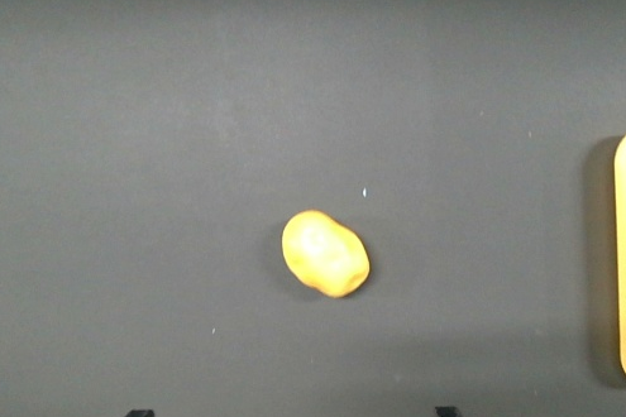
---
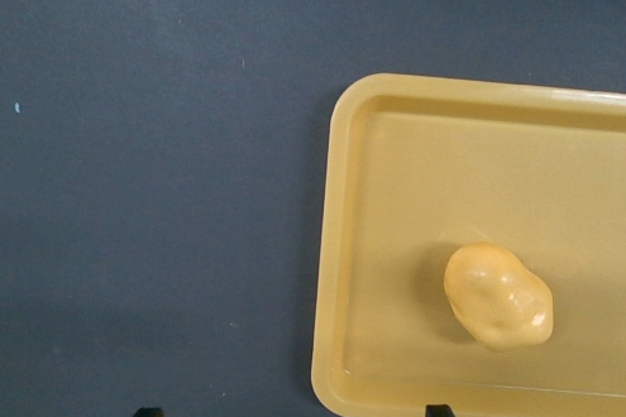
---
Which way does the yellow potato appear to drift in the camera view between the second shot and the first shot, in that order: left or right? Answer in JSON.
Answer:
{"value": "left"}
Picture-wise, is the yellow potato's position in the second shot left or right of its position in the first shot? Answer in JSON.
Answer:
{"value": "right"}
